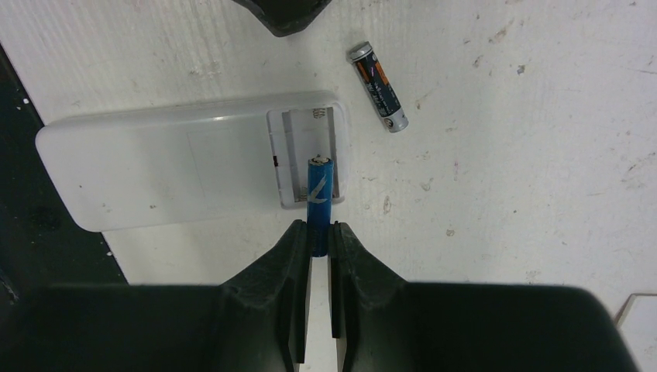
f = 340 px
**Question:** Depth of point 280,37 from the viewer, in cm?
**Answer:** Roughly 12.9 centimeters.

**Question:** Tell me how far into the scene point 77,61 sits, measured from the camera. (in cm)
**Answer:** The depth is 14.1 centimeters.

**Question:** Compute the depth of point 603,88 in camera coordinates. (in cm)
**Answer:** Its depth is about 16.3 centimeters.

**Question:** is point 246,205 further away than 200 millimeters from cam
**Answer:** no

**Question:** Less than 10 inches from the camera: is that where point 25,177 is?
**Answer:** yes

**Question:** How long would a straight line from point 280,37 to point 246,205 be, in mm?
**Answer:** About 76 millimeters apart.

